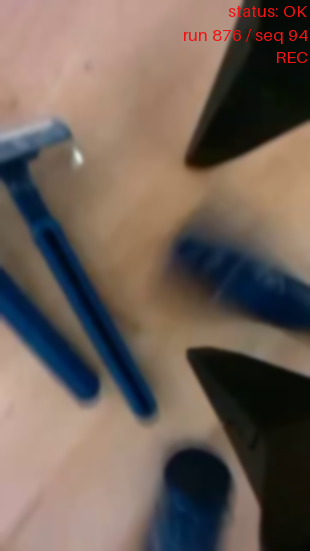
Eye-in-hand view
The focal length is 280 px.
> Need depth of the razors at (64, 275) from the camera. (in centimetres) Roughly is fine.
10 centimeters
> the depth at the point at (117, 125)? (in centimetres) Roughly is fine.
10 centimeters
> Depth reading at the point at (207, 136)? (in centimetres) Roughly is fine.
9 centimeters
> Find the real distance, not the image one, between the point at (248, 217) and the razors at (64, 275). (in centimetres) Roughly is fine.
8 centimeters
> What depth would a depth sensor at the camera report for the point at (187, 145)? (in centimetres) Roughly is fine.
11 centimeters
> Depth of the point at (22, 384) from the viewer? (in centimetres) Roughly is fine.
11 centimeters
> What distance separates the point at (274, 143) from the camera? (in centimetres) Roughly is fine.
12 centimeters
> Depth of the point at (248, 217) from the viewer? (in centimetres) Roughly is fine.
12 centimeters
